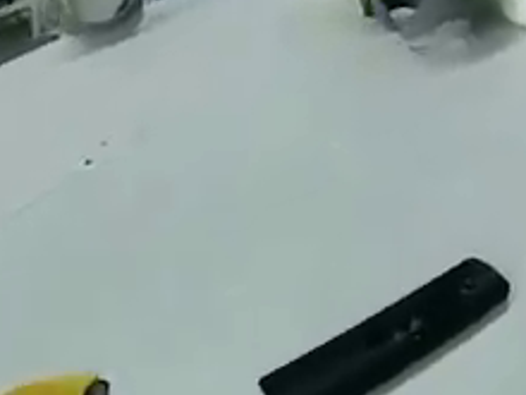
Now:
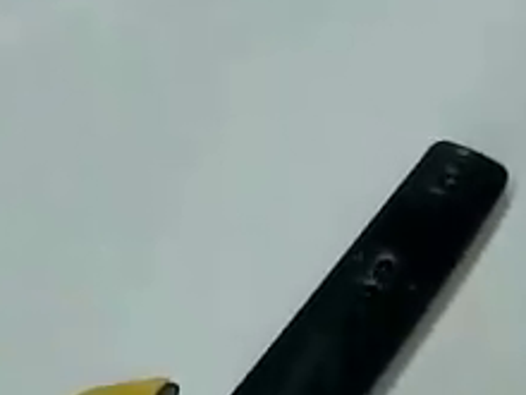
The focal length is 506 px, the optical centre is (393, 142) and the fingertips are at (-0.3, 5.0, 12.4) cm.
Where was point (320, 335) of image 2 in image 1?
[362, 347]
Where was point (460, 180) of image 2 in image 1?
[476, 285]
